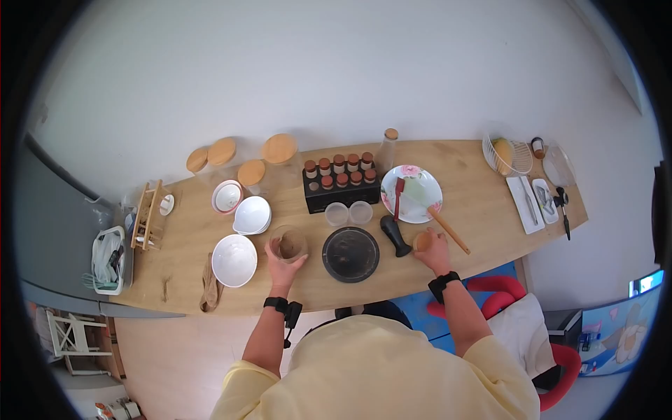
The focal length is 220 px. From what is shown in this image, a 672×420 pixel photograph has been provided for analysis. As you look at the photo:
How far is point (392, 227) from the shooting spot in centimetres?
58.6

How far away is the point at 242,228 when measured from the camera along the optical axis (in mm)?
570

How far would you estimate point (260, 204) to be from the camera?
1.925 feet

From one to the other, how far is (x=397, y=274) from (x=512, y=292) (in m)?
0.627

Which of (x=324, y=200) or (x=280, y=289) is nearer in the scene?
(x=280, y=289)

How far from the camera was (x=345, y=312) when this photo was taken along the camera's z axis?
128.9cm

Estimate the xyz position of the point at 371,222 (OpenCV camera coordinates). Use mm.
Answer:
(85, 18, 612)

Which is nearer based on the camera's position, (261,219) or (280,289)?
(280,289)

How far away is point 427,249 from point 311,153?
512mm

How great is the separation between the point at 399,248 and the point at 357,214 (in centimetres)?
15.4

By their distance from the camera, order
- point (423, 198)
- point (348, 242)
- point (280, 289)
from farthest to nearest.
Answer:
point (423, 198) → point (348, 242) → point (280, 289)

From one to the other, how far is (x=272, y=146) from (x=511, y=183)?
0.916m

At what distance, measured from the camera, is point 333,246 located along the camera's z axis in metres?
0.548

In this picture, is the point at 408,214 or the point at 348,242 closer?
the point at 348,242

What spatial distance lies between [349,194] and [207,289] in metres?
0.511

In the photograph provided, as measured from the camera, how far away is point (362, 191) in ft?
1.927

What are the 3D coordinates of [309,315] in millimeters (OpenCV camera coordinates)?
(-200, 606, 1198)

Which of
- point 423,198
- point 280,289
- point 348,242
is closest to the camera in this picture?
point 280,289

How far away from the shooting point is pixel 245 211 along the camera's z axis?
1.914 feet

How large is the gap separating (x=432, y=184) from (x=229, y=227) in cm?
66.5

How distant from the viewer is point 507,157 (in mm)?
675

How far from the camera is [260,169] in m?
0.551

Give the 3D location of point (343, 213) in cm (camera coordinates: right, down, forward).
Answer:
(0.4, -0.8, 62.2)
